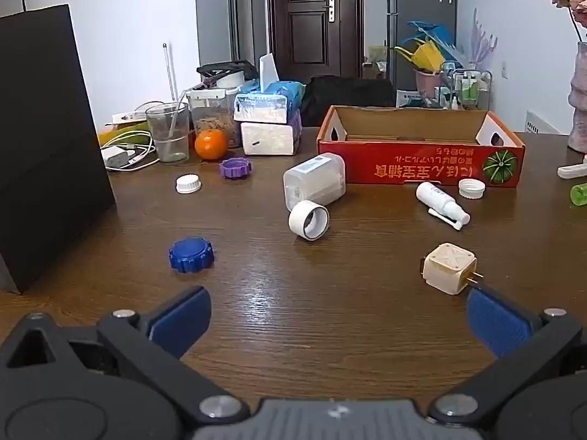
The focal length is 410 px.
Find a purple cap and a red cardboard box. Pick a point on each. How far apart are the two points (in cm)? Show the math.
Purple cap: at (233, 167), depth ~ 69.8 cm
Red cardboard box: at (385, 144), depth ~ 61.6 cm
Difference across the image ~ 26.1 cm
Depth difference = 69.8 - 61.6 = 8.2 cm
Total distance = sqrt(difference across the image**2 + depth difference**2) = sqrt(26.1**2 + 8.2**2) = 27.4 cm
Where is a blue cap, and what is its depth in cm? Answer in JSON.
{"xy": [190, 254], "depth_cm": 44.6}
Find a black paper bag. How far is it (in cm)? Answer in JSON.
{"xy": [5, 122], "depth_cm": 35.9}
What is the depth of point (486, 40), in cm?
233.5
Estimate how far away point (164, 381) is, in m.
0.063
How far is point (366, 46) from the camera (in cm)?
489.6
